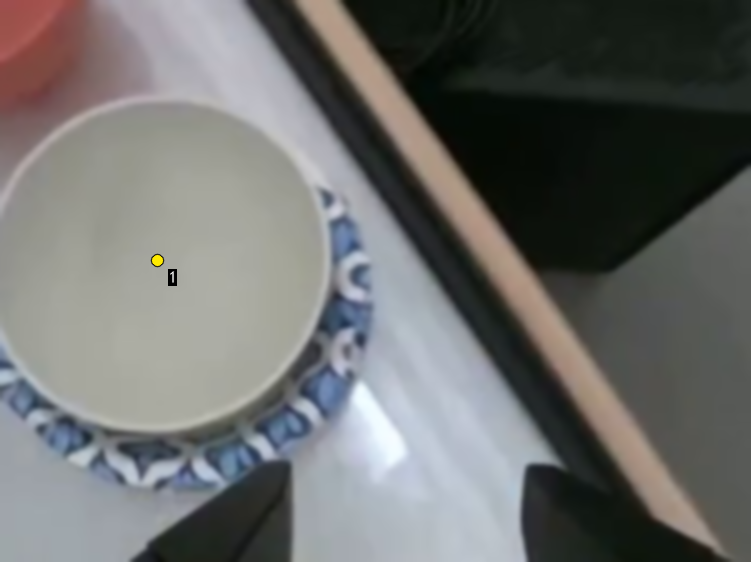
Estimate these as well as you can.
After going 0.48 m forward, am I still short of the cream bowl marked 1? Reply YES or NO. NO
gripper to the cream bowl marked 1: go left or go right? left
